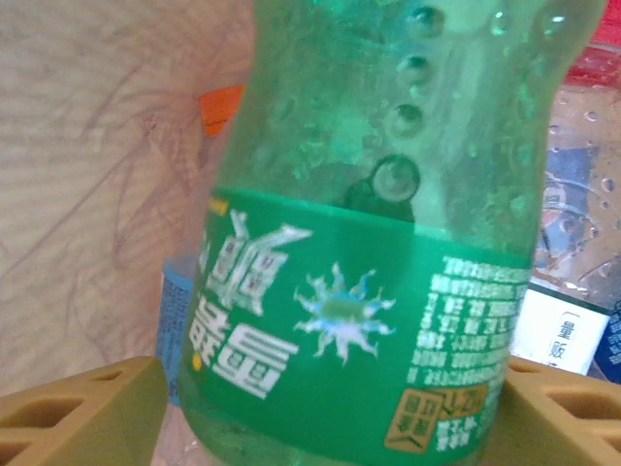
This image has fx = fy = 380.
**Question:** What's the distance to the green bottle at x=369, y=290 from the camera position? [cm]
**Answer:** Its depth is about 5.4 cm.

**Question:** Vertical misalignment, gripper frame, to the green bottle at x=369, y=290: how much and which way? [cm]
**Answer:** Around 4.1 cm up, I think.

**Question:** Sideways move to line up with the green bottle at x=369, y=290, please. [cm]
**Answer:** Roughly 0.8 cm right.

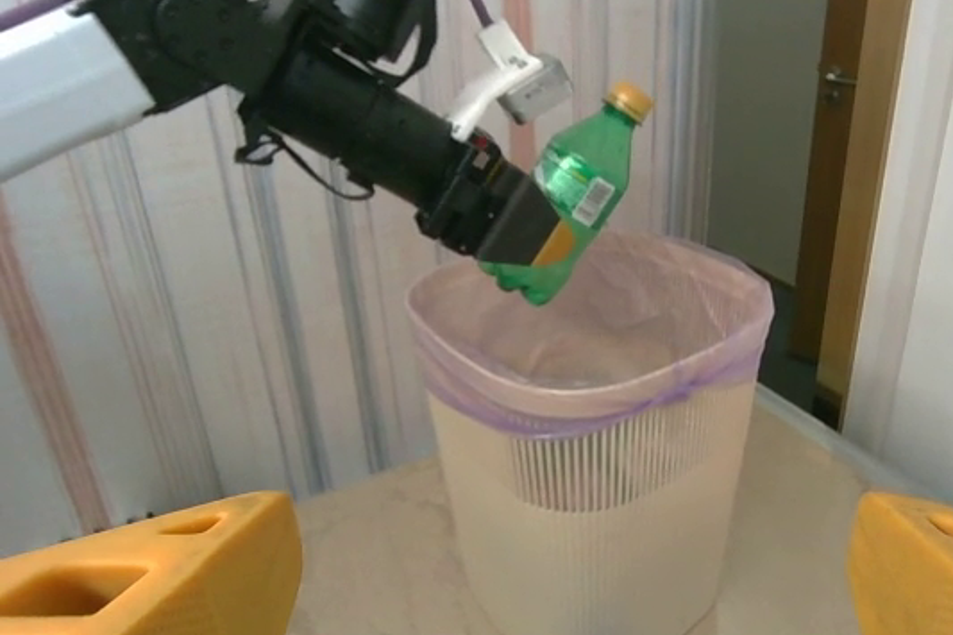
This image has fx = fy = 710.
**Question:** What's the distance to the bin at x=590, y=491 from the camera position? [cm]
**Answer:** Its depth is about 47.2 cm.

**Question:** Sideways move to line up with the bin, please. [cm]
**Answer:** Roughly 1.1 cm right.

